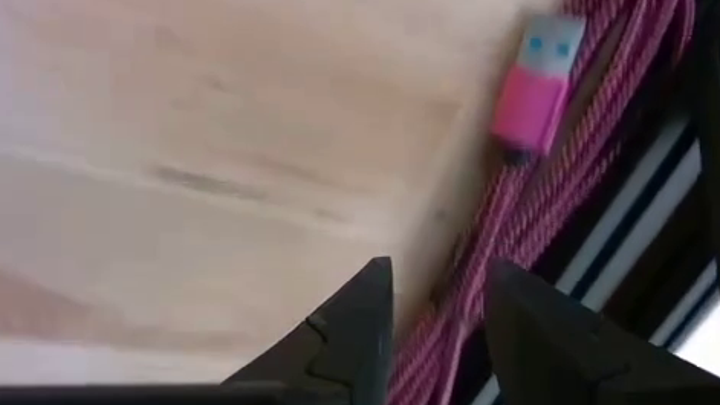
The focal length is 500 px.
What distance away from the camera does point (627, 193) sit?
131mm

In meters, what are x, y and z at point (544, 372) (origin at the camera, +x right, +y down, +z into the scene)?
(0.028, 0.025, 0.072)

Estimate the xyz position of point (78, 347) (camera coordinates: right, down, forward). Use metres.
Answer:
(-0.068, 0.035, 0.126)

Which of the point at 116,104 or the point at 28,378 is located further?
the point at 28,378

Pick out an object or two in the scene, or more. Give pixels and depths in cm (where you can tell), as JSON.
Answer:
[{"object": "pink braided cable", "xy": [586, 64]}, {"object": "USB plug", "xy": [535, 87], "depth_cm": 11.3}]

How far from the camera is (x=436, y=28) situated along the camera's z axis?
107 mm

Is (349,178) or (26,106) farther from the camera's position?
(349,178)

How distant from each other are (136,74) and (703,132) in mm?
122

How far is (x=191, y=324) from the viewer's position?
13.1 centimetres

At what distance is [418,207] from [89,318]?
8.3 cm

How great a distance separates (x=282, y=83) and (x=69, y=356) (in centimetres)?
8.5

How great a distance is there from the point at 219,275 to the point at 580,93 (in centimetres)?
9.9

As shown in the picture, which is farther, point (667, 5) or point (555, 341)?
point (667, 5)

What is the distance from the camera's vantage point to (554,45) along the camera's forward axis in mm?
110

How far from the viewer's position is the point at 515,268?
9.8 centimetres

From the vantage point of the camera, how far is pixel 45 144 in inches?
3.93

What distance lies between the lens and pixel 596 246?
0.454ft

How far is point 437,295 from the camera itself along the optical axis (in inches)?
5.78
